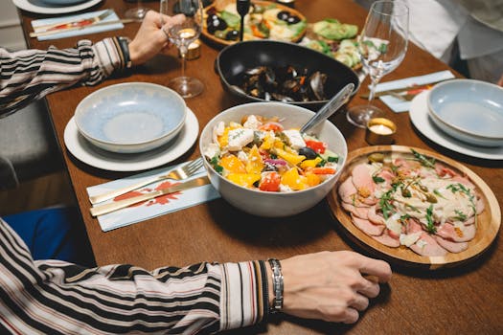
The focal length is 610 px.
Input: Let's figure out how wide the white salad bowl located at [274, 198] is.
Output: 23.8 cm
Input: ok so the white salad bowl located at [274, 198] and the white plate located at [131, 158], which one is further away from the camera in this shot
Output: the white plate
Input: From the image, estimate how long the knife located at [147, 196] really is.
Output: 21.8 cm
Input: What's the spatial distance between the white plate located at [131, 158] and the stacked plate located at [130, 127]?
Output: 9.1 cm
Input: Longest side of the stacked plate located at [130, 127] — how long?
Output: 26.9 cm
